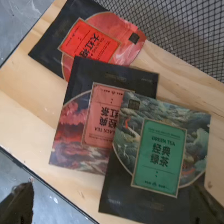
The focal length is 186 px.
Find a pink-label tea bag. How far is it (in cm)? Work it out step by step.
Location: (91, 121)
Edge pixels: (87, 112), (117, 119)
Span in pixels = √((117 − 87)² + (119 − 112)²) = 31 px
True span ≈ 2.7 cm
Distance = focal length × true span ÷ span in pixels = 186 × 2.7 ÷ 31 = 16.2 cm
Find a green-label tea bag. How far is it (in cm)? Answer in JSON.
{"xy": [158, 150], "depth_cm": 15.1}
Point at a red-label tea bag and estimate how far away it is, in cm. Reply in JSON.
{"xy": [87, 44], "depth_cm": 17.7}
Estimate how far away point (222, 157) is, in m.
0.156
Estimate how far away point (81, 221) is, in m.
0.290
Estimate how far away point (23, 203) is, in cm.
9.0
